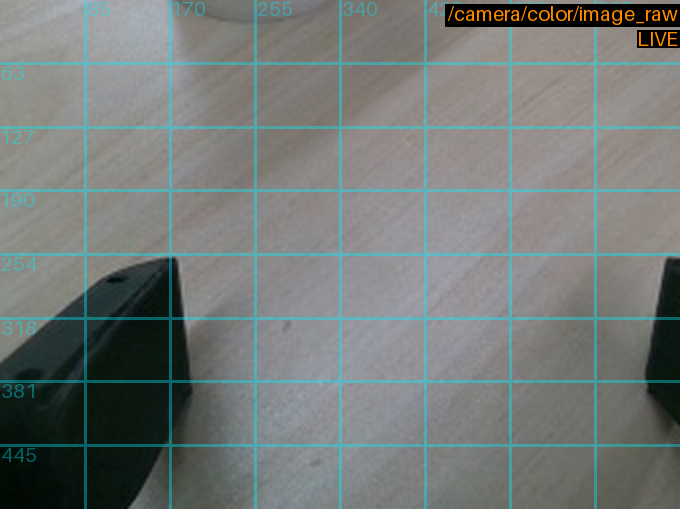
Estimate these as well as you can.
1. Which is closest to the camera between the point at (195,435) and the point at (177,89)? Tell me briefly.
That would be the point at (195,435).
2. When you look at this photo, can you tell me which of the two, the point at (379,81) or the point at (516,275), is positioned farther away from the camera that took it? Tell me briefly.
The more distant is the point at (379,81).
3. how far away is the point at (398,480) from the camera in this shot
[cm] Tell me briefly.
About 9.7 cm.
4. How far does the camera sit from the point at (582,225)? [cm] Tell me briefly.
Depth: 12.0 cm.
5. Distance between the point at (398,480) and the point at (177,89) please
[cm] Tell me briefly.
About 11.3 cm.
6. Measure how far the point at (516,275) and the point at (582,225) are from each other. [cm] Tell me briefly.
~2.0 cm
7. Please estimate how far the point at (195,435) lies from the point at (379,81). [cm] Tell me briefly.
approx 9.8 cm
